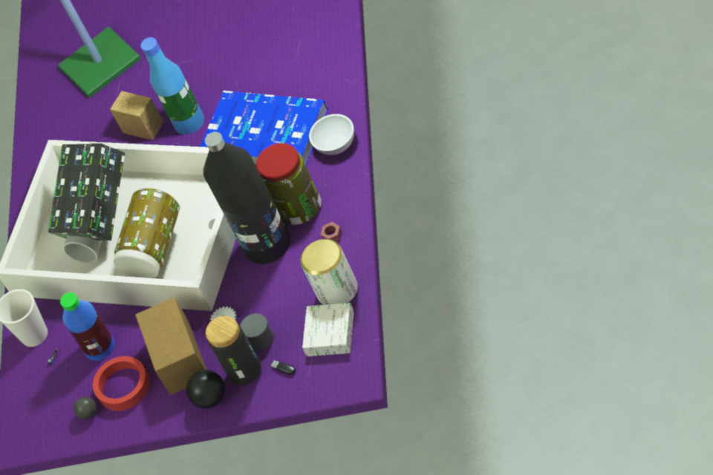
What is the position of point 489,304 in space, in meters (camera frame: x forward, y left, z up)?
(5.058, -0.290, -0.146)

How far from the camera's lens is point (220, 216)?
411.6 cm

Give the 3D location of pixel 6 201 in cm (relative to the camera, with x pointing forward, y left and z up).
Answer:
(560.8, 84.6, 8.7)

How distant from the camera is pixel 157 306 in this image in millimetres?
4030

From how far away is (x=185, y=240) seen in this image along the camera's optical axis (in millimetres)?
4199

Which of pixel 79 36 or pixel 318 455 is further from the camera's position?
pixel 318 455

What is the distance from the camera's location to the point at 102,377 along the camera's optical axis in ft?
13.303

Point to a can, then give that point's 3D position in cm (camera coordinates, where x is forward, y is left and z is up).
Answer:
(329, 272), at (394.3, 4.6, -6.0)

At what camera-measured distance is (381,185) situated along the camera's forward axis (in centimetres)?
532.9

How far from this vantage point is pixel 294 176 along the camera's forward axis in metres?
4.056

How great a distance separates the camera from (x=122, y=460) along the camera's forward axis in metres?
5.077

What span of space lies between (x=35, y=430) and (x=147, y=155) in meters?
0.565

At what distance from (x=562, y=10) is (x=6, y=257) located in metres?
1.806

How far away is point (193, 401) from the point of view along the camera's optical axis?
3.941 metres

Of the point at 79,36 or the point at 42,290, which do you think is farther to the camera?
the point at 79,36

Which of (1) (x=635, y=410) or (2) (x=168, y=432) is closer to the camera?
(2) (x=168, y=432)

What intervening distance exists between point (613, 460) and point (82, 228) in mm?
1274

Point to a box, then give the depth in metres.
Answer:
(86,191), 4.162 metres

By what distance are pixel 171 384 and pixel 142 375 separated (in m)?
0.063
